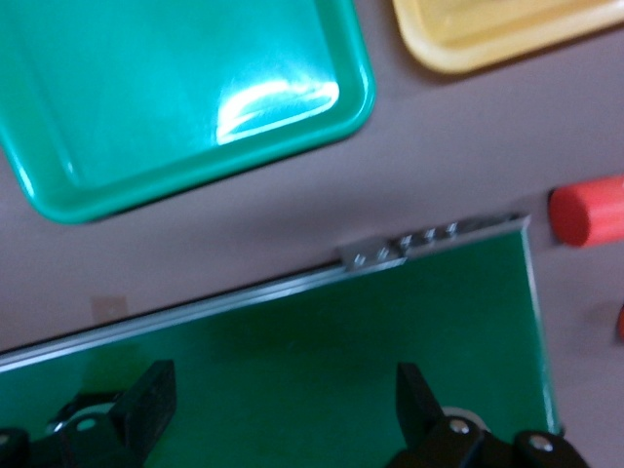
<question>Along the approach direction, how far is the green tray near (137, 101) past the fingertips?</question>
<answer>0.126 m</answer>
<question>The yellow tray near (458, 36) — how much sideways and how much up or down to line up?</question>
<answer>right 0.112 m, then up 0.186 m</answer>
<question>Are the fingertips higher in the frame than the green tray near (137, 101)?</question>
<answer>no</answer>
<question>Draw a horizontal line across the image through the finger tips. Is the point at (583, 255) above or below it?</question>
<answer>above</answer>
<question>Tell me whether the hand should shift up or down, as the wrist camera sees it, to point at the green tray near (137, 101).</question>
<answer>up</answer>
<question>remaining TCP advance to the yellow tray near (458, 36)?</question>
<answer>0.118 m</answer>
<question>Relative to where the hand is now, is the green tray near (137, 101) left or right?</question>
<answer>left</answer>
